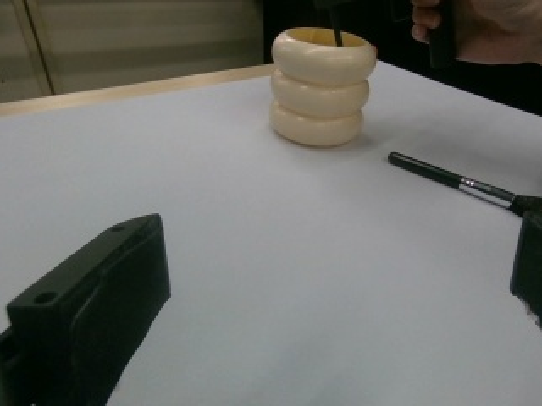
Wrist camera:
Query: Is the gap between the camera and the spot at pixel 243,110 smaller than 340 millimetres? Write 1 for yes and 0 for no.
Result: 0
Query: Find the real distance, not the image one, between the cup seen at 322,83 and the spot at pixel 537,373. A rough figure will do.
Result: About 270 millimetres.
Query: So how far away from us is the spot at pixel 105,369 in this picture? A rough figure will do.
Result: I'd estimate 69 millimetres.
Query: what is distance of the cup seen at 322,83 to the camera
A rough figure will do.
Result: It's about 335 millimetres away.
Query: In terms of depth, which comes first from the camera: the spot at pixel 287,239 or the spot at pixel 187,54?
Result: Should be the spot at pixel 287,239.
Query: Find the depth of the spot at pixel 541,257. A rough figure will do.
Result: Somewhere near 75 millimetres.
